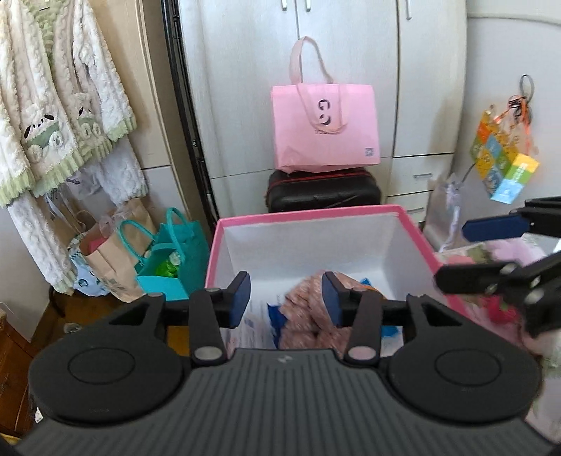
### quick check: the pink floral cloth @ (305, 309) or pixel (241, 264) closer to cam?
the pink floral cloth @ (305, 309)

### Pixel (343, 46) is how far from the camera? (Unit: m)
It's 0.691 m away.

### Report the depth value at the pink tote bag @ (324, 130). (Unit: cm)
Depth: 73.3 cm.

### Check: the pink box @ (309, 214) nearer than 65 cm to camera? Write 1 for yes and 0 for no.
1

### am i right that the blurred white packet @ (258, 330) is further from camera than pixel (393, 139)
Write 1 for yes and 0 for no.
0

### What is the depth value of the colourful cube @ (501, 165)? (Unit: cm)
Around 58.6 cm.

